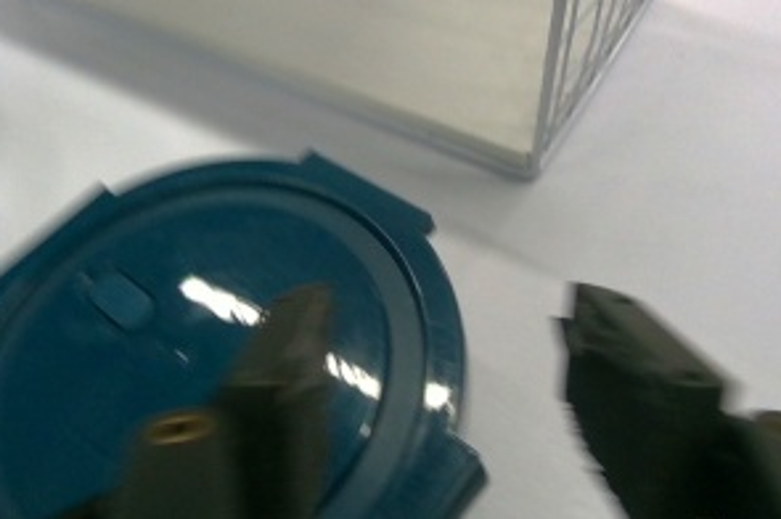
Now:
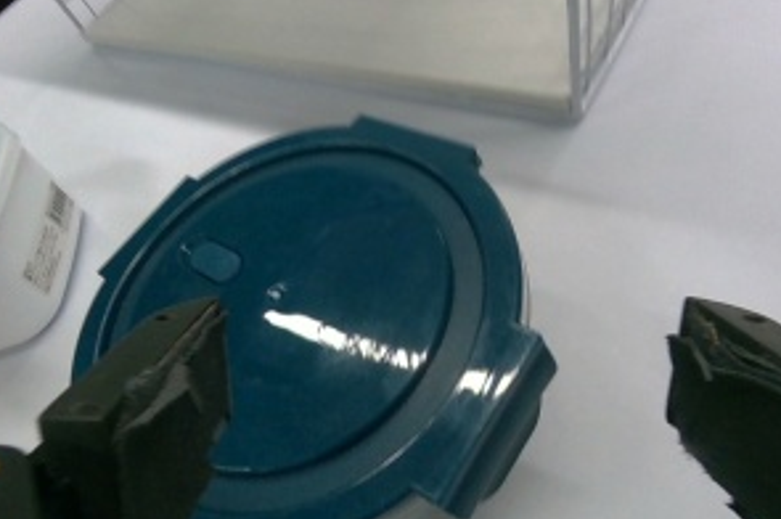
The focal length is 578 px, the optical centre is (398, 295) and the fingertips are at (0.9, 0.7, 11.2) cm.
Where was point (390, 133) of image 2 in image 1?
[341, 180]
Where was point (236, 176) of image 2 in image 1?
[161, 196]
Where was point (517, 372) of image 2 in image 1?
[447, 491]
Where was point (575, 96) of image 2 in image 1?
[535, 153]
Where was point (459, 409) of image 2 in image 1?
out of view
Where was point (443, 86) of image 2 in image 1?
[400, 114]
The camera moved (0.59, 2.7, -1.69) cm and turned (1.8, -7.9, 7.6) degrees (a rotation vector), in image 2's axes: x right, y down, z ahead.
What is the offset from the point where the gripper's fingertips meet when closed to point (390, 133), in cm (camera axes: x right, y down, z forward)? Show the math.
Match in image 1: (341, 180)
Lens distortion: small
Without the rotation = (341, 180) rotated by (-1.8, 7.9, -7.6) degrees = (407, 203)
Parallax in y = 203 − 133 = 70 px
Pixels from centre = 203 − 295 = -92 px
Depth = (focal length × move down − pixels from centre × move ahead) ÷ parallax = (578 × 2.7 − (-92) × (-1.69)) ÷ 70 = (1560.6 − 155.48) ÷ 70 = 1405.12 ÷ 70 = 20.1 cm
Right of the camera = (x − centre x) × depth ÷ focal length = (390 − 398) × 20.1 ÷ 578 = -0.3 cm
Down from the camera = (y − centre y) × depth ÷ focal length = (133 − 295) × 20.1 ÷ 578 = -5.6 cm
From the fingertips = (right, down, depth) − fingertips = (-0.3, -5.6, 20.1) − (0.9, 0.7, 11.2) = (-1.2, -6.3, 8.9) cm
If I closed now, would that point be between the fingertips? no
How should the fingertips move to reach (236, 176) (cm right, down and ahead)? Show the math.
Match in image 1: (161, 196)
Lens distortion: small
Without the rotation = (161, 196) rotated by (-1.8, 7.9, -7.6) degrees = (241, 244)
Parallax in y = 244 − 176 = 68 px
Pixels from centre = 244 − 295 = -51 px
Depth = (focal length × move down − pixels from centre × move ahead) ÷ parallax = (578 × 2.7 − (-51) × (-1.69)) ÷ 68 = (1560.6 − 86.19) ÷ 68 = 1474.41 ÷ 68 = 21.7 cm
Right of the camera = (x − centre x) × depth ÷ focal length = (236 − 398) × 21.7 ÷ 578 = -6.1 cm
Down from the camera = (y − centre y) × depth ÷ focal length = (176 − 295) × 21.7 ÷ 578 = -4.5 cm
From the fingertips = (right, down, depth) − fingertips = (-6.1, -4.5, 21.7) − (0.9, 0.7, 11.2) = (-7.0, -5.2, 10.5) cm
If I closed now, would that point be between the fingertips? no
